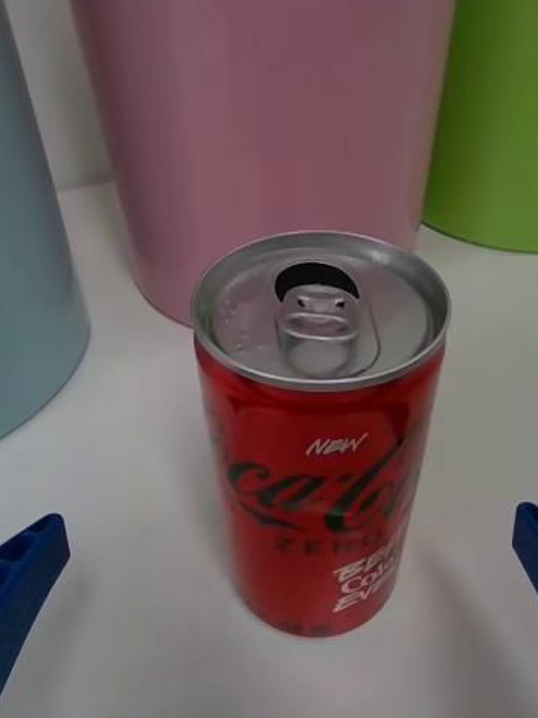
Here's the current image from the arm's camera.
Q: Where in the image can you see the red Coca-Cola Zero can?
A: (320, 435)
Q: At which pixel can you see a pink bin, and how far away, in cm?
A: (252, 63), 19.2 cm
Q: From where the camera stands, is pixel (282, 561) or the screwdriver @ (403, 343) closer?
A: I can't tell, because I don't see any screwdriver.
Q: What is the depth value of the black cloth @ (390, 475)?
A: I can't spot any black cloth.
